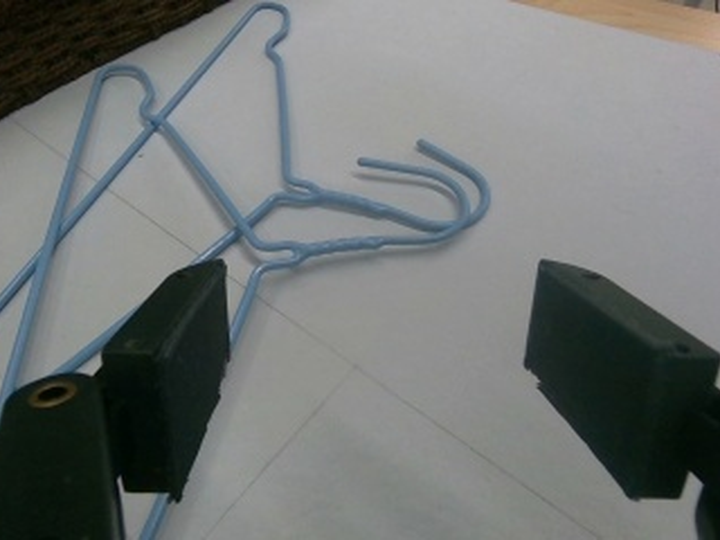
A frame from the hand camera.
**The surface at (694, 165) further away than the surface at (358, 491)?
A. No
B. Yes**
B

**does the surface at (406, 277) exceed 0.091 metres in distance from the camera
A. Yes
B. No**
A

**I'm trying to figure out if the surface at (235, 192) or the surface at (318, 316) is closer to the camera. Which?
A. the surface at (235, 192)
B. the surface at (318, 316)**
B

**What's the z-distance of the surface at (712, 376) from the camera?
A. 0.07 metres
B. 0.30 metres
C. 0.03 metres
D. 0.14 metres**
A

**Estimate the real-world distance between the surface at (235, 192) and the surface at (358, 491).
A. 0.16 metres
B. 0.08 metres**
A

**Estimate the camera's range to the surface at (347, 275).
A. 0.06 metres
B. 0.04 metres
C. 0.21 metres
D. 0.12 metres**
C

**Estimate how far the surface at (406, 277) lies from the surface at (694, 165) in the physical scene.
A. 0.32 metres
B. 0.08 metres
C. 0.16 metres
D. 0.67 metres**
C

